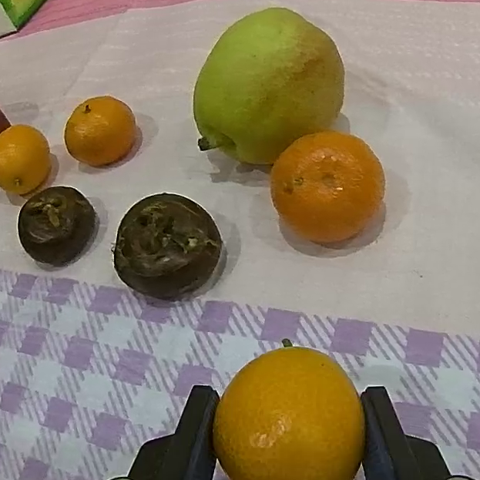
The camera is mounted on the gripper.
Which is the smaller physical object here, the green pear-like fruit at (270, 84) or the orange at (326, 181)?
=> The orange.
which way does the orange at (326, 181) move in the image to get to the green pear-like fruit at (270, 84), up or down?
=> Up.
The camera is staying still. Which way should the orange at (326, 181) move so it's centred from side to side in the photo?
=> Left.
